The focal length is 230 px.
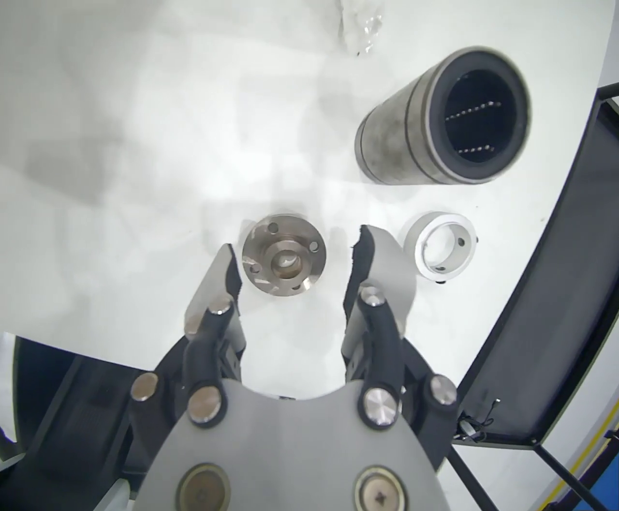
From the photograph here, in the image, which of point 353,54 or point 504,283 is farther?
point 504,283

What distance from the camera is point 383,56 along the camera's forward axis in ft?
0.442

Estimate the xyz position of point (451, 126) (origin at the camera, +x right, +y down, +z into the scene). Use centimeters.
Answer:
(8.1, -6.4, 11.6)

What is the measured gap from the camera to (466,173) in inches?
3.41

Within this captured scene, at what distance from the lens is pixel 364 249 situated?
107mm

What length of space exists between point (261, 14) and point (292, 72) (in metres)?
0.036

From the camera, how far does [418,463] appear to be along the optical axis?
0.046 meters

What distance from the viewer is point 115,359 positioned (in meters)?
0.161

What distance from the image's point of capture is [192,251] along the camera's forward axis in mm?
150

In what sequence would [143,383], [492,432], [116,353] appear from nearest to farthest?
1. [143,383]
2. [116,353]
3. [492,432]

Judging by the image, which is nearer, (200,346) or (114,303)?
(200,346)

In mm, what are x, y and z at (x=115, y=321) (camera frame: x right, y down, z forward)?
(-127, 52, 154)

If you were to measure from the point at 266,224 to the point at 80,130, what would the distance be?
0.122 metres

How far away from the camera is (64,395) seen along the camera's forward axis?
1.368ft

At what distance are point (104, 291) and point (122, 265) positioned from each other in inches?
0.90

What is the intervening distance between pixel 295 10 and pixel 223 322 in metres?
0.170

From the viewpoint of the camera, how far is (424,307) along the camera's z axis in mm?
182

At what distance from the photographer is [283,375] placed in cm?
18.1

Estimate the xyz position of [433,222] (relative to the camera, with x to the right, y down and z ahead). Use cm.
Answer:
(9.1, -1.6, 15.2)

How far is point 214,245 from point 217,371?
9.9 centimetres

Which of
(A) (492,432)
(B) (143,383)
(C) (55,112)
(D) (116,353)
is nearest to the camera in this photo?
(B) (143,383)

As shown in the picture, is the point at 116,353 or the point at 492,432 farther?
the point at 492,432

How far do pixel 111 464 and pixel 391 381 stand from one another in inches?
24.88
